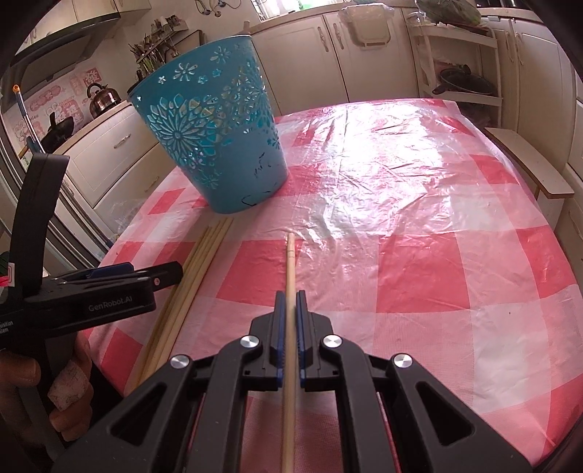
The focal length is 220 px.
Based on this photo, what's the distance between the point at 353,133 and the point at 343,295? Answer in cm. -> The actual distance between the point at 353,133 and the point at 343,295 is close to 23.1 centimeters.
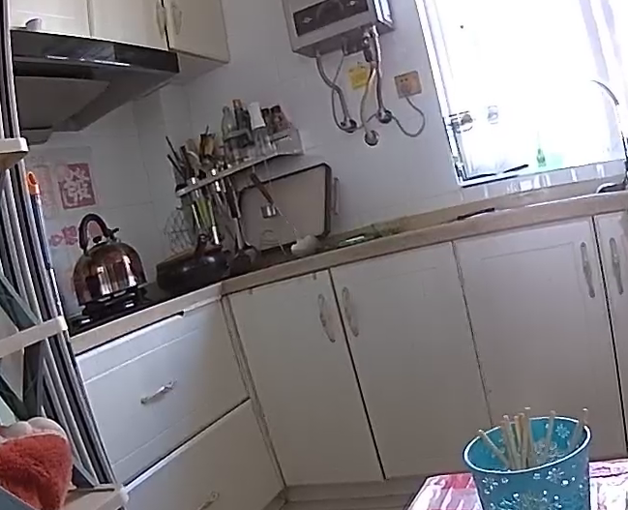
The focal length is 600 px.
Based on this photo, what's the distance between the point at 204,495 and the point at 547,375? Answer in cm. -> The actual distance between the point at 204,495 and the point at 547,375 is close to 101.7 centimeters.
